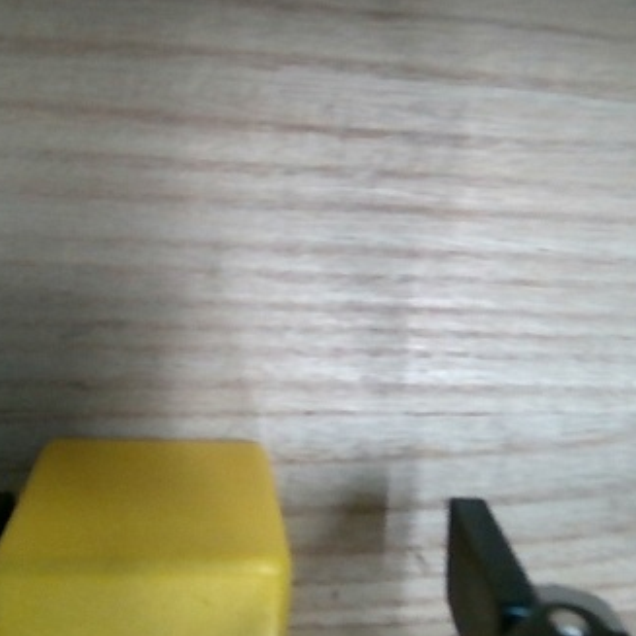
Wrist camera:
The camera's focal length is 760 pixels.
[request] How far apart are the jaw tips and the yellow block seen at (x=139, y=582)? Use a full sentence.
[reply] Distance from the claw tips to the yellow block seen at (x=139, y=582) is estimated at 4.8 cm.
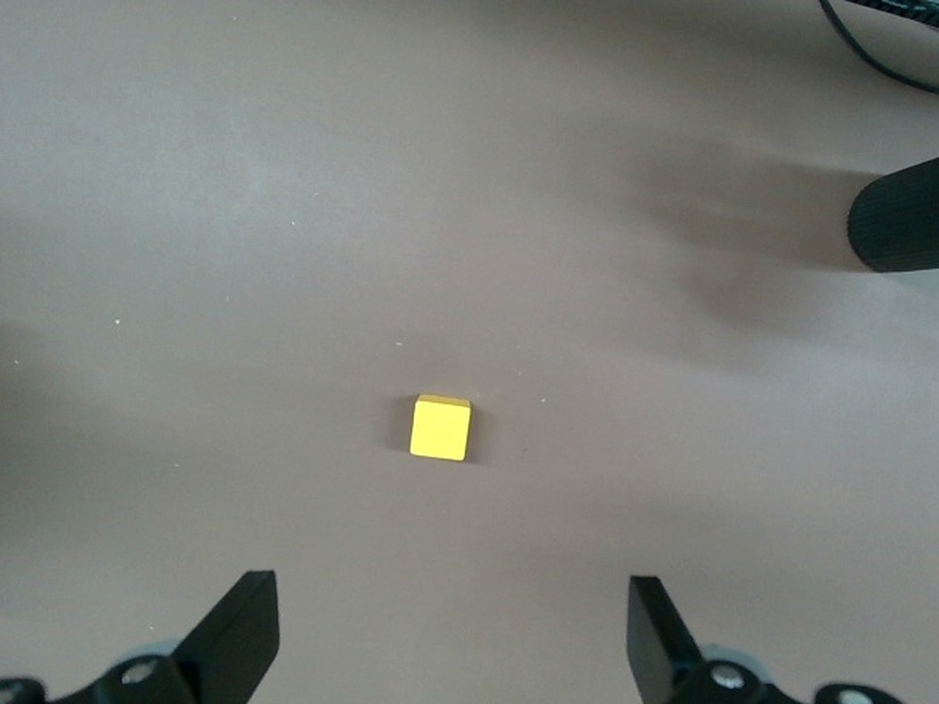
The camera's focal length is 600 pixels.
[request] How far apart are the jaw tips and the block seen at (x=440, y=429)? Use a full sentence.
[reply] Distance from the claw tips to the block seen at (x=440, y=429) is estimated at 37.9 cm.
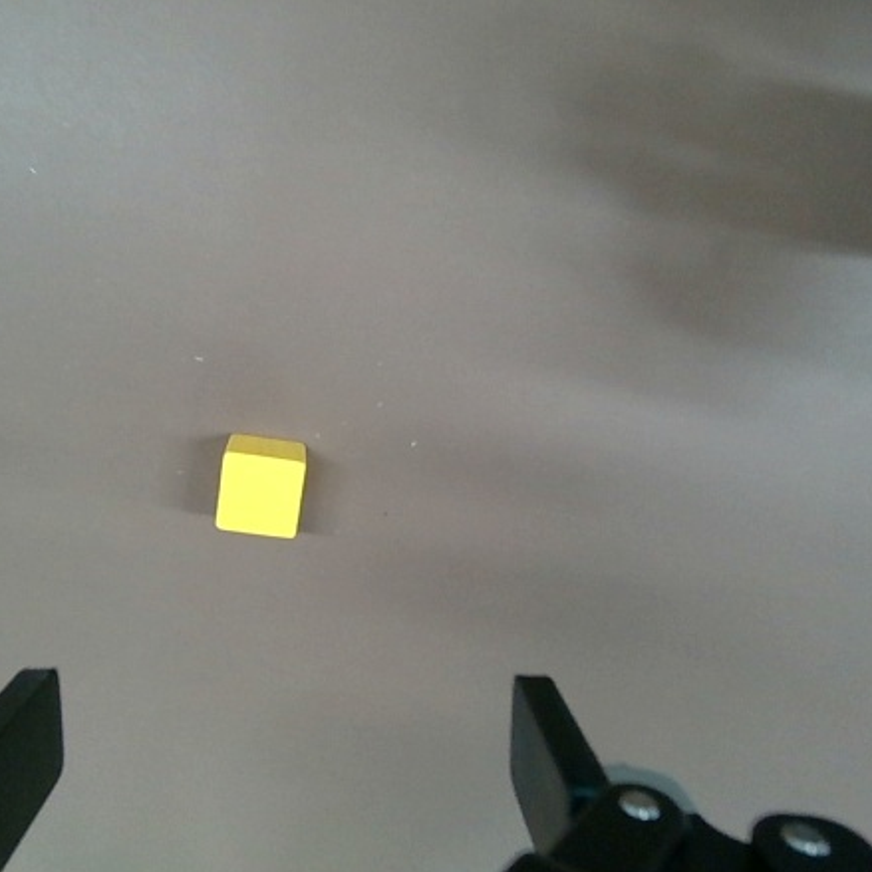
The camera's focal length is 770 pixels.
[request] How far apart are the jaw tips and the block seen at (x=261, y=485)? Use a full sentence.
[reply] Distance from the claw tips to the block seen at (x=261, y=485) is estimated at 30.3 cm.
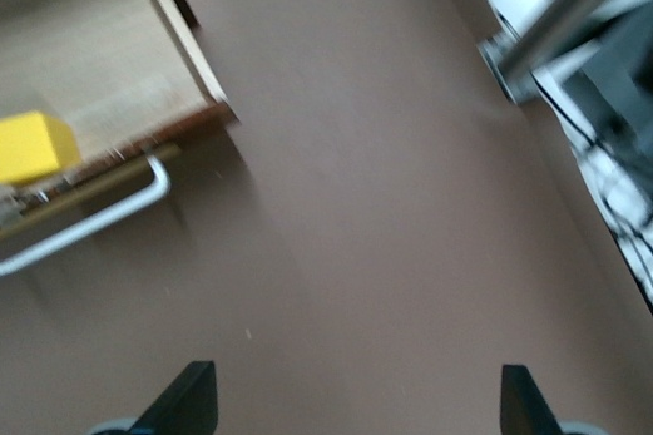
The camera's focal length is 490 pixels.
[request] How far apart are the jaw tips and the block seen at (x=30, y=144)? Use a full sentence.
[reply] Distance from the claw tips to the block seen at (x=30, y=144) is estimated at 34.9 cm.
